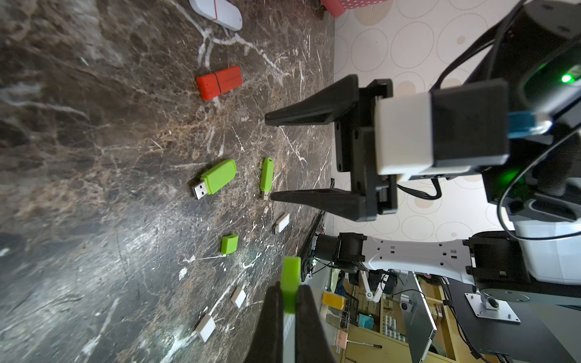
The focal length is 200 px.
For this image, is the camera closer to the surface at [325, 241] or not, when compared with the surface at [517, 235]? (yes/no)
Answer: No.
the depth at the surface at [267, 23] (millimeters)?
Answer: It's 257 mm away.
Measure how much further back the surface at [326, 298] is relative to the surface at [101, 246]. Measure in millimeters.
Answer: 697 mm more distance.
Tell me the distance from the viewpoint to the surface at [400, 31]. Measure in millimeters.
Answer: The camera is 564 mm from the surface at [400, 31].
What's the distance to the surface at [94, 92] from the camera position (millimeters)?
Answer: Depth: 110 mm.
Checking: how far is the surface at [94, 92] from the surface at [326, 298] (millimeters)?
Answer: 895 mm
